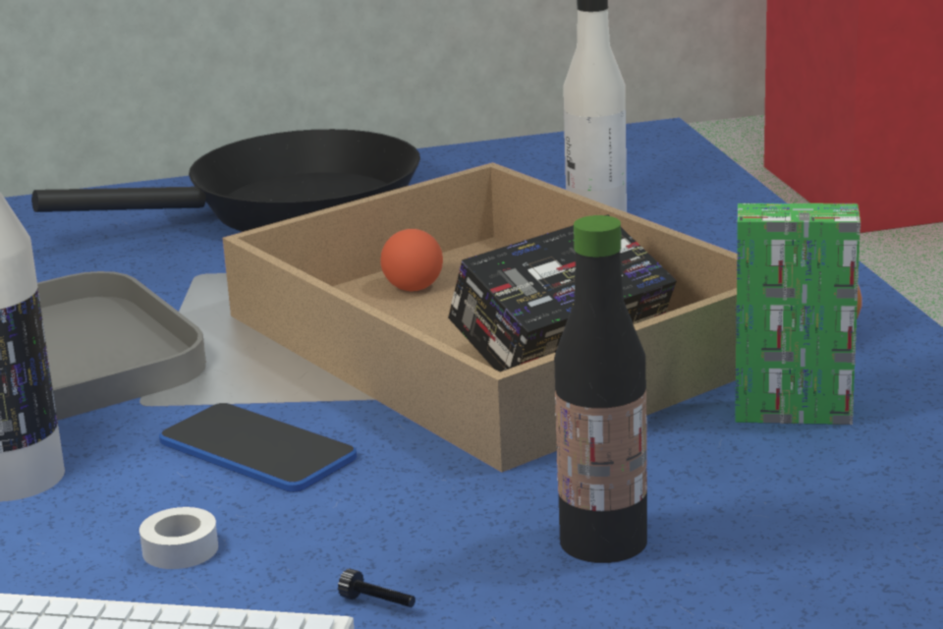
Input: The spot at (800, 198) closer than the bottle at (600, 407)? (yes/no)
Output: No.
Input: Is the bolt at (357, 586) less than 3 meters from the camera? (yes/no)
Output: Yes.
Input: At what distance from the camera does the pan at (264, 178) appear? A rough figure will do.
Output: Approximately 2.0 meters.
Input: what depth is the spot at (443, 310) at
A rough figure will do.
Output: Approximately 1.6 meters.
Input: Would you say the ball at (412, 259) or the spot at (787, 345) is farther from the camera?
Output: The ball at (412, 259).
